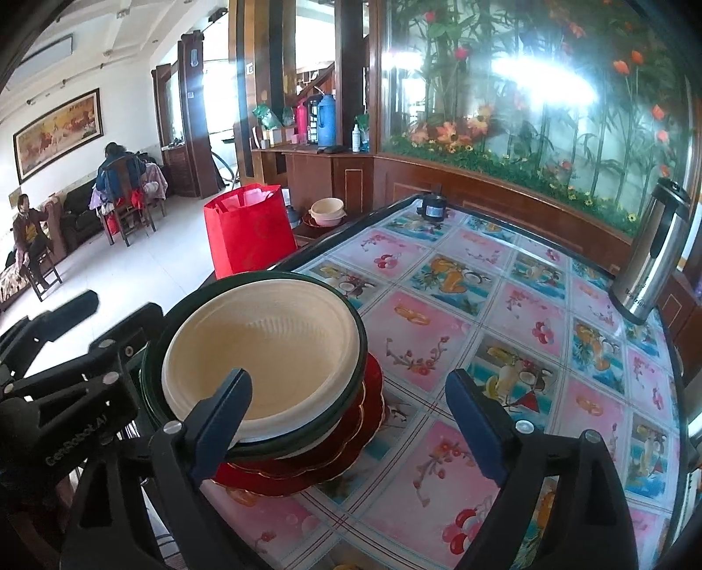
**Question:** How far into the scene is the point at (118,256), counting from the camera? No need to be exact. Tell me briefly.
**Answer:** The camera is 207 centimeters from the point at (118,256).

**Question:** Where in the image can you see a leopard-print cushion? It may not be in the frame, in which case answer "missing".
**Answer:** missing

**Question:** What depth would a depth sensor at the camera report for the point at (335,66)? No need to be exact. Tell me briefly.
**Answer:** It's about 115 centimeters away.

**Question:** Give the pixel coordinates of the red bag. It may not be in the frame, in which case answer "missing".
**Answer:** (247,232)

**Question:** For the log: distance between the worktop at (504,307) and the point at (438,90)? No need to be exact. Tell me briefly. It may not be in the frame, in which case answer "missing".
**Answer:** Looks like 126 centimeters.

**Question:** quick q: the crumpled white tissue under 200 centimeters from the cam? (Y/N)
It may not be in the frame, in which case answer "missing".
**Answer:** missing

